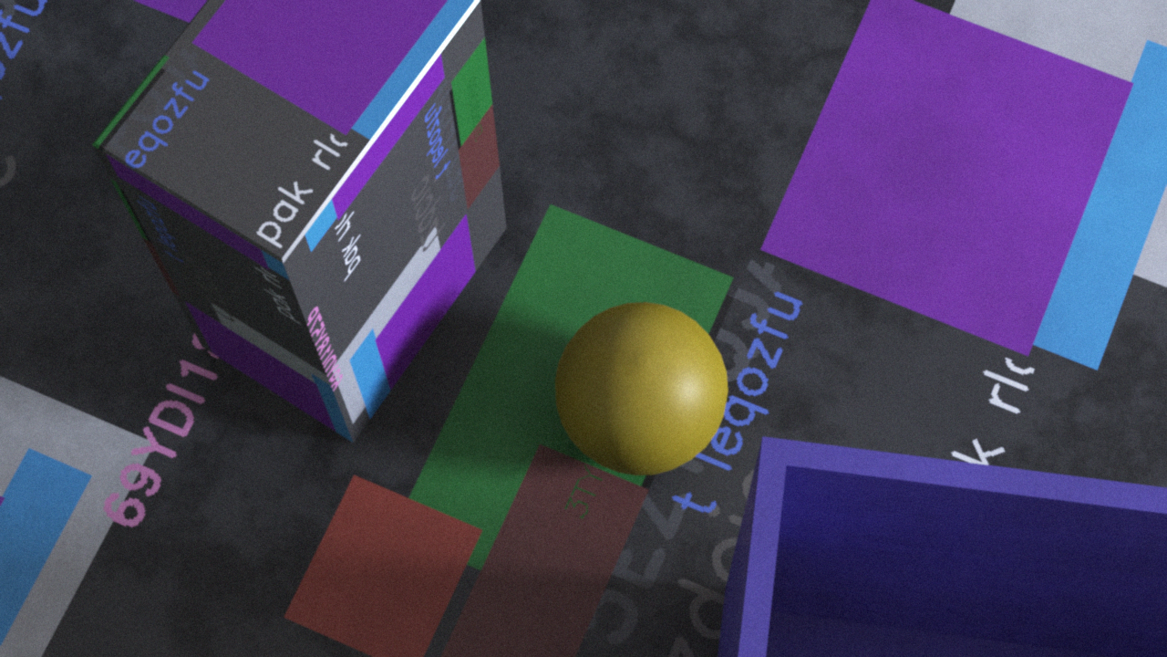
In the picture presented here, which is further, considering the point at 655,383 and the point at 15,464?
the point at 15,464

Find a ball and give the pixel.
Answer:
(641, 389)

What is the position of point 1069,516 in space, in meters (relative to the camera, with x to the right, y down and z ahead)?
(0.125, 0.048, 0.530)

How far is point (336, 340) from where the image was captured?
24.61 inches

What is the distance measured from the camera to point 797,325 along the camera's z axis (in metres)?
0.716

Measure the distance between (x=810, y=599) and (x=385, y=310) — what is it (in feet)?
0.535

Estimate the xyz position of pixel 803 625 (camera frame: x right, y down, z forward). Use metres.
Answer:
(0.072, 0.097, 0.677)

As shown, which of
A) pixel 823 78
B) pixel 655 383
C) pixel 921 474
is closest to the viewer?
pixel 921 474

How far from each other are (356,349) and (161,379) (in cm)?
9.9

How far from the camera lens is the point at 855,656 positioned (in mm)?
673

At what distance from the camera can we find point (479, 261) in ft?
2.361

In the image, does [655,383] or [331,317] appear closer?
[331,317]

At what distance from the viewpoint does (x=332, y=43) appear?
1.868ft

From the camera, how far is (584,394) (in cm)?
65.7

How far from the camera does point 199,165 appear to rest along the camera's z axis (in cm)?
55.7

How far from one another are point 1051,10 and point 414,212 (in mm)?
271

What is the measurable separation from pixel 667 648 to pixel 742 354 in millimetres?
106

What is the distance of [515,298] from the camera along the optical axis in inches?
28.34
